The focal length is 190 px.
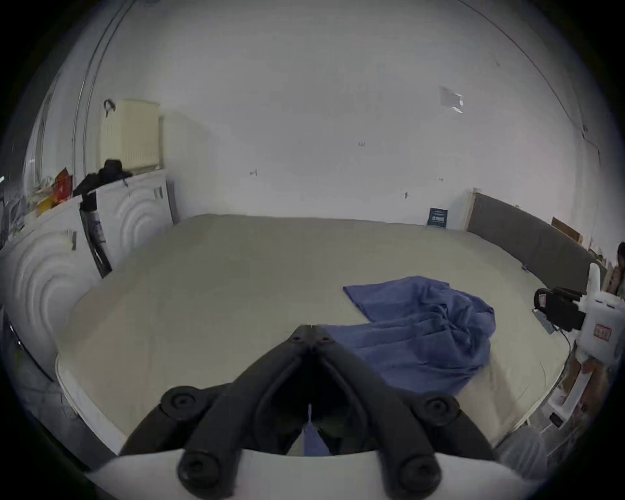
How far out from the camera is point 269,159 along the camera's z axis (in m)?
0.98

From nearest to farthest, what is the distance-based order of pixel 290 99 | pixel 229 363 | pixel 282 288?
pixel 229 363
pixel 282 288
pixel 290 99

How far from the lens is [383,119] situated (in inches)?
34.23

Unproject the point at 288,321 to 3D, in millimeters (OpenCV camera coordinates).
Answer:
(-52, 151, 375)

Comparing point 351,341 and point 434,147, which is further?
point 434,147

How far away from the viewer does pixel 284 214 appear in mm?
1132

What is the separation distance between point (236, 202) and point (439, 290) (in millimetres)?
1146

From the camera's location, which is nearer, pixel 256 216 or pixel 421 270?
pixel 421 270

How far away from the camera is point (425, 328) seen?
0.33 m

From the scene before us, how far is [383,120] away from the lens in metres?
0.87

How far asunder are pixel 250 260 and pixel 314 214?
25.02 inches

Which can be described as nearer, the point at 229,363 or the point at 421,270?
the point at 229,363

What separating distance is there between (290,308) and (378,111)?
44.93 inches

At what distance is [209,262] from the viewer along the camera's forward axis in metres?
0.57

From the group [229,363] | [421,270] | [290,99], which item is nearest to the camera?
[229,363]

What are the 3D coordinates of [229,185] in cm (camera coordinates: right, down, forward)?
(-52.4, -41.2, 103.9)

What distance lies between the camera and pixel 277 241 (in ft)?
2.46

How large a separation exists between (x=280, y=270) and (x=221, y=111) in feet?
3.46

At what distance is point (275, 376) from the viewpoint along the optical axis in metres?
0.07

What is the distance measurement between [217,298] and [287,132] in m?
0.94

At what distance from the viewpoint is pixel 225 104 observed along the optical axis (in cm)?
80.4

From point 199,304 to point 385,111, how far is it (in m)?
1.29

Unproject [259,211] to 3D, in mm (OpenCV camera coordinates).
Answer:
(-336, -252, 1120)
